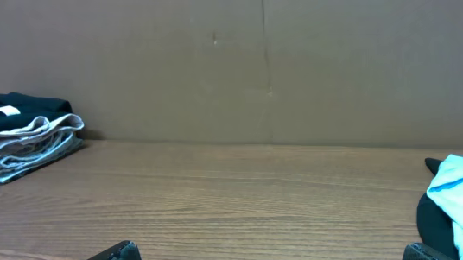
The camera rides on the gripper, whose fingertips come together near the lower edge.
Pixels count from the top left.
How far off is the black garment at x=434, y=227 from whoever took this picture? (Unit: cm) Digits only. 35.7
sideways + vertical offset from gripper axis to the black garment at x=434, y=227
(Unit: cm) right by 21.0; down by 16.3
